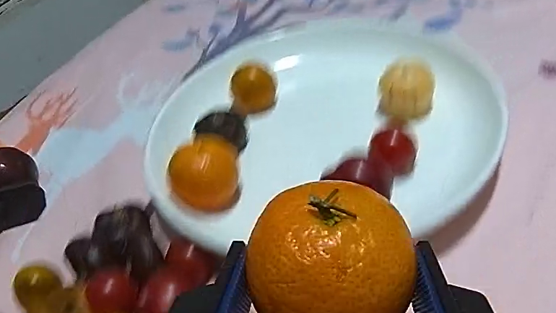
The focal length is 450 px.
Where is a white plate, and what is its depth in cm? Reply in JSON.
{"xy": [328, 67], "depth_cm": 39.4}
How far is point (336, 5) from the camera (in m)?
0.534
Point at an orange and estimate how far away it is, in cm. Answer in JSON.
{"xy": [328, 275], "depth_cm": 9.7}
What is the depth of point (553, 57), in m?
0.389
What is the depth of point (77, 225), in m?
0.294
